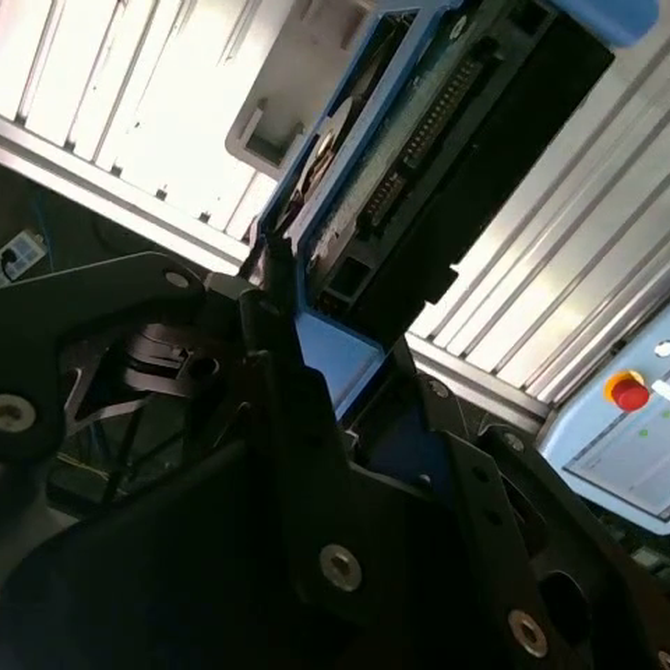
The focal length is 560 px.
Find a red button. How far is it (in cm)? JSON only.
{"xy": [630, 394], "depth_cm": 49.9}
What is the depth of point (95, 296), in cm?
9.3
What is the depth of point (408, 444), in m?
0.115
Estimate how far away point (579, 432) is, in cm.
54.3
